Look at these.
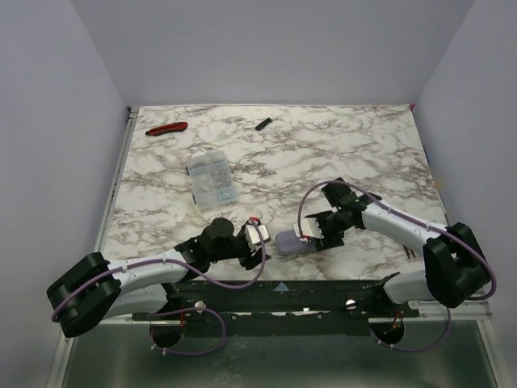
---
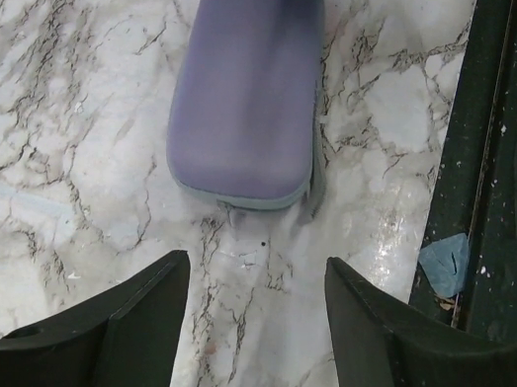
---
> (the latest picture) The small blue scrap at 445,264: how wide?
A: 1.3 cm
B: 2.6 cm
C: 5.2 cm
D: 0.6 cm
B
